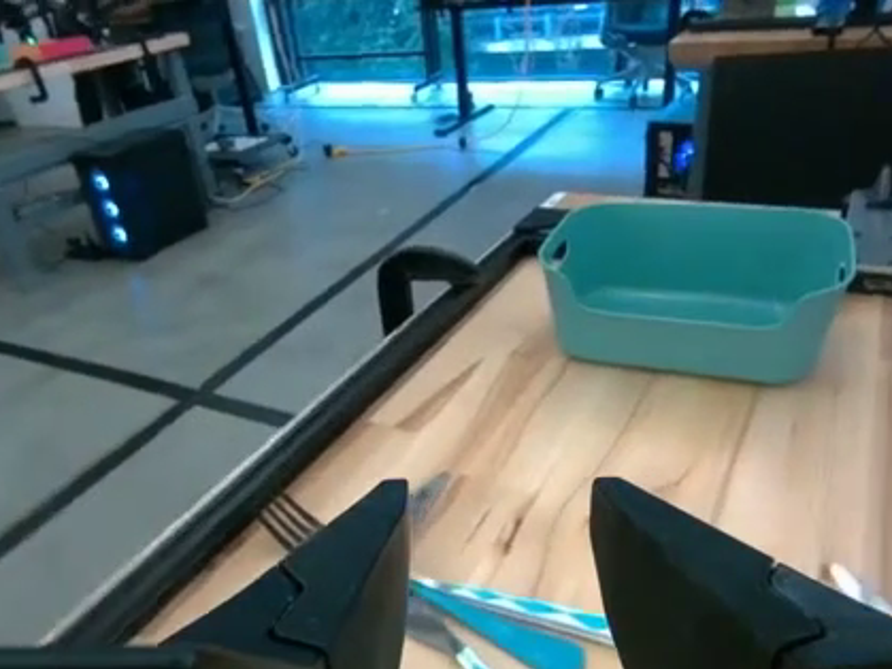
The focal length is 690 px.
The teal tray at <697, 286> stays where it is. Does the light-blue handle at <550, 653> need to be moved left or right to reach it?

right

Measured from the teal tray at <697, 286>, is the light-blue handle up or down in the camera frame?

down

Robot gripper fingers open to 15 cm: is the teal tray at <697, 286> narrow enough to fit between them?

no

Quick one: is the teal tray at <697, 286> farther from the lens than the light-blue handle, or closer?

farther

